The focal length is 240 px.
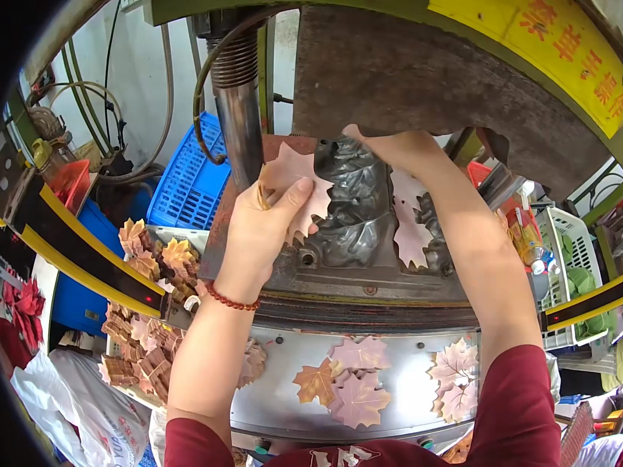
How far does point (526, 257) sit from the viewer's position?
0.380m

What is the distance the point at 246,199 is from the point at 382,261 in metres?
0.155

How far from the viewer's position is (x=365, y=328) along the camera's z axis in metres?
0.344

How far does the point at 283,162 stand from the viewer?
0.220 meters

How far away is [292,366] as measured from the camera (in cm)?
35.1

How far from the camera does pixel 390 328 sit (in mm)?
343

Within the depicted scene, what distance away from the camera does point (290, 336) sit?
378mm

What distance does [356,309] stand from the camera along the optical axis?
34.2 cm

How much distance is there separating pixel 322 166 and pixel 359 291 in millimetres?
182

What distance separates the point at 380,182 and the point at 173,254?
545 mm

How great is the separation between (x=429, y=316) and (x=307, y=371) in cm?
21.8

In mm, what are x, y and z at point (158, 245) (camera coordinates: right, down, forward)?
(-435, 29, 576)

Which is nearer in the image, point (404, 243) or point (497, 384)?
point (497, 384)

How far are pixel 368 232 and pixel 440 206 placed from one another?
0.298 ft

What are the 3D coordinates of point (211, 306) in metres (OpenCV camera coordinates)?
(-0.094, 0.065, 0.200)

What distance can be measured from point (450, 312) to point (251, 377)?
1.090 ft

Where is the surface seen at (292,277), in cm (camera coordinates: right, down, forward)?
(-2.6, 5.7, 31.3)

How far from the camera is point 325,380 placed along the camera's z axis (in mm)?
340

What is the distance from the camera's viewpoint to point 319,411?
31.3 cm
